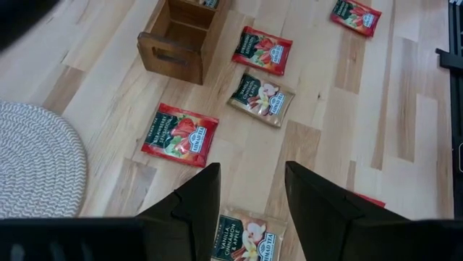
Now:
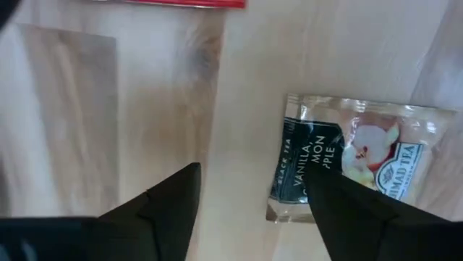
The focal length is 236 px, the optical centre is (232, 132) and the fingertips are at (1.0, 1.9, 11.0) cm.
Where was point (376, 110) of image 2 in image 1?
[256, 216]
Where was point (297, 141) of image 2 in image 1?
[223, 225]
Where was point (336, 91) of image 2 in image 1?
[240, 206]
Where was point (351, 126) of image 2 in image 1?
[246, 222]
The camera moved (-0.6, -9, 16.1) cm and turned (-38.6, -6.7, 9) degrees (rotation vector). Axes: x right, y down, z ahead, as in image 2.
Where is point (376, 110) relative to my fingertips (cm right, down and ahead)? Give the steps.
Same point in image 1: (256, 216)
Lens distortion: small
Corrected for the turn = (256, 216) rotated by (38.6, 6.7, -9) degrees = (286, 44)
Parallax in x = 286 − 376 = -90 px
Pixels from centre = 286 − 232 = 54 px
Depth = (focal length × move right − pixels from centre × move ahead) ÷ parallax = (236 × (-0.6) − 54 × 16.1) ÷ (-90) = (-141.6 − 869.4) ÷ (-90) = -1011 ÷ (-90) = 11.2 cm
Right of the camera = (x − centre x) × depth ÷ focal length = (376 − 232) × 11.2 ÷ 236 = 6.8 cm
Down from the camera = (y − centre y) × depth ÷ focal length = (110 − 132) × 11.2 ÷ 236 = -1.0 cm
Offset = (right, down, depth) − fingertips = (6.8, -1.0, 11.2) − (1.0, 1.9, 11.0) = (5.8, -2.9, 0.2) cm
If I closed now, would that point be between the fingertips? no
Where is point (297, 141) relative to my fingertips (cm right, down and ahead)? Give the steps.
Same point in image 1: (223, 225)
Lens distortion: small
Corrected for the turn = (223, 225) rotated by (38.6, 6.7, -9) degrees = (253, 58)
Parallax in y = 58 − 141 = -83 px
Pixels from centre = 58 − 132 = -74 px
Depth = (focal length × move down − pixels from centre × move ahead) ÷ parallax = (236 × (-9) − (-74) × 16.1) ÷ (-83) = (-2124 − (-1191.4)) ÷ (-83) = -932.6 ÷ (-83) = 11.2 cm
Right of the camera = (x − centre x) × depth ÷ focal length = (297 − 232) × 11.2 ÷ 236 = 3.1 cm
Down from the camera = (y − centre y) × depth ÷ focal length = (141 − 132) × 11.2 ÷ 236 = 0.4 cm
Offset = (right, down, depth) − fingertips = (3.1, 0.4, 11.2) − (1.0, 1.9, 11.0) = (2.1, -1.5, 0.2) cm
If I closed now, would that point be between the fingertips? maybe
